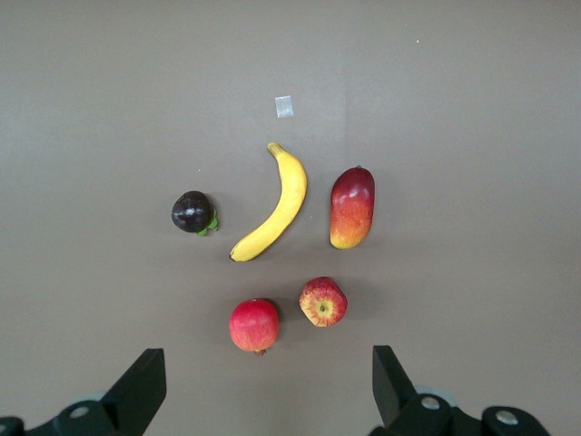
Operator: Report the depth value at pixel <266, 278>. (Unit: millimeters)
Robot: about 570mm
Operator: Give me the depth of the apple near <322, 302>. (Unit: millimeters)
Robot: about 510mm
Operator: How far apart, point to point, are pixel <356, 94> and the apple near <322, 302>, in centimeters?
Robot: about 30.9cm
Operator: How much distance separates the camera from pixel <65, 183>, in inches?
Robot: about 22.0in
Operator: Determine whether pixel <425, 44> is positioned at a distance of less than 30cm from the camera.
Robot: no
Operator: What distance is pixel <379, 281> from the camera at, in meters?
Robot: about 0.562m
